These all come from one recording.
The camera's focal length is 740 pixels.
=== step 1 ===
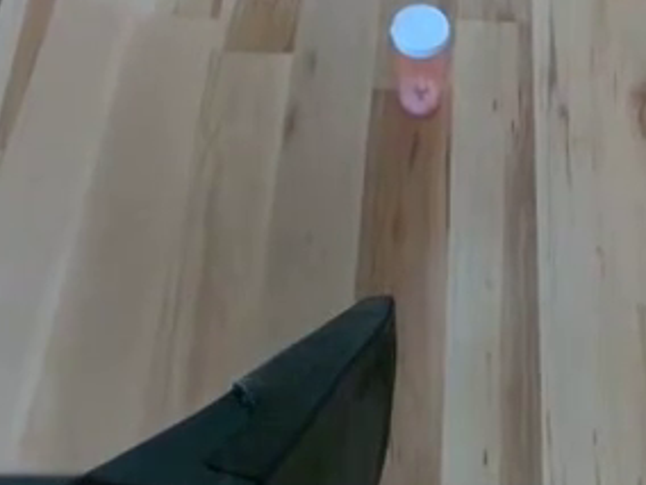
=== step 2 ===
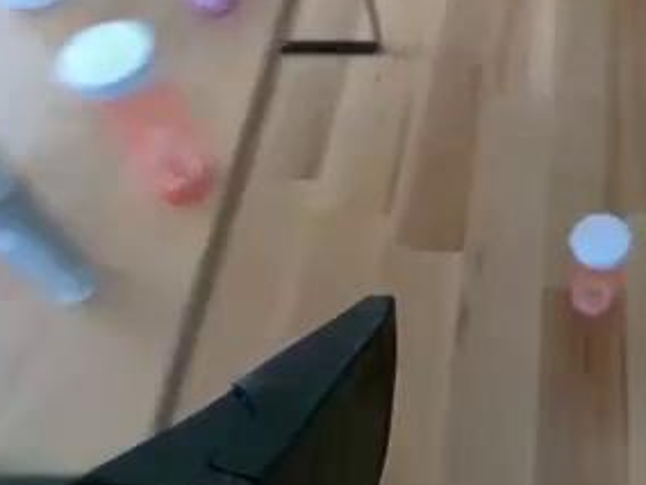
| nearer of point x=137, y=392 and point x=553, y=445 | point x=137, y=392 |
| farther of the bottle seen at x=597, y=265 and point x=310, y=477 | the bottle seen at x=597, y=265 |
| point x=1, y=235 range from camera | 0.221 meters |
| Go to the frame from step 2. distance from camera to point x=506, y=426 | 0.344 meters |
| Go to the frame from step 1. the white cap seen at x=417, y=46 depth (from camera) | 0.334 meters |
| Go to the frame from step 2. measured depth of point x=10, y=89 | 0.316 meters |
